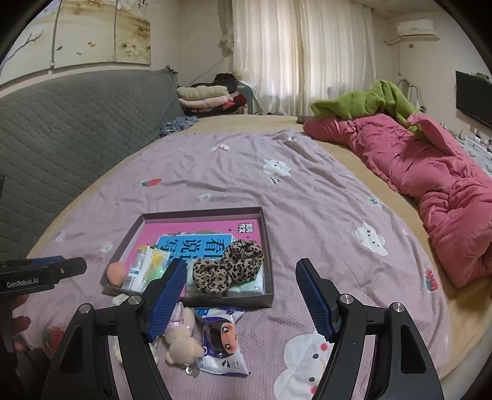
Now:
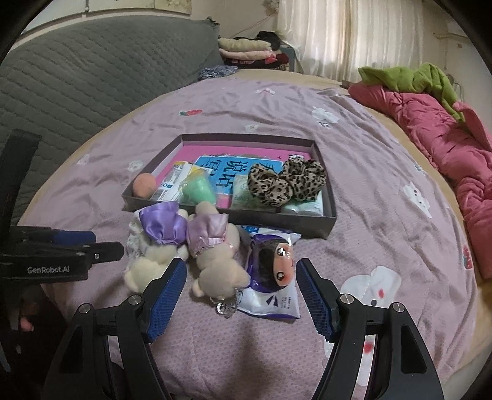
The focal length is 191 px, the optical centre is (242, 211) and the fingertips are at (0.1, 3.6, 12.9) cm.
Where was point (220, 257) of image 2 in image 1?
[181, 336]
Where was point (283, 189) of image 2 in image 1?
[223, 278]
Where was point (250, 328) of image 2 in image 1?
[213, 382]
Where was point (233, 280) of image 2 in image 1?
[192, 353]
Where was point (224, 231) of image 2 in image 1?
[181, 316]
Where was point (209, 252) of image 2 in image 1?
[172, 332]
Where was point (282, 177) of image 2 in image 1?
[222, 266]
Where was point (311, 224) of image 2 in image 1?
[252, 301]
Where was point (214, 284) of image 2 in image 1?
[180, 356]
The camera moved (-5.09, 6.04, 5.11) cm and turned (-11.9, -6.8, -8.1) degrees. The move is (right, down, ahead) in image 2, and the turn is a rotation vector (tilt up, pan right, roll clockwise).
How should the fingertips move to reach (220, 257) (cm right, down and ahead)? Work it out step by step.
Match in image 1: (181, 336)
Lens distortion: too large to triangulate
Depth by eye ≈ 18.5 cm
Right of the camera ≈ -2.2 cm
Down from the camera ≈ 4.6 cm
Offset = (right, down, depth) - fingertips = (-2.2, 4.6, 18.5) - (0.1, 3.6, 12.9) = (-2.3, 1.0, 5.6) cm
Between the fingers? no
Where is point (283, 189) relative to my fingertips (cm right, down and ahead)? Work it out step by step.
Match in image 1: (223, 278)
Lens distortion: too large to triangulate
Depth by eye ≈ 21.1 cm
Right of the camera = (x - centre x) × depth / focal length = (283 - 242) × 21.1 / 191 = 4.5 cm
Down from the camera = (y - centre y) × depth / focal length = (189 - 211) × 21.1 / 191 = -2.4 cm
Offset = (right, down, depth) - fingertips = (4.5, -2.4, 21.1) - (0.1, 3.6, 12.9) = (4.4, -6.0, 8.2) cm
Between the fingers? no
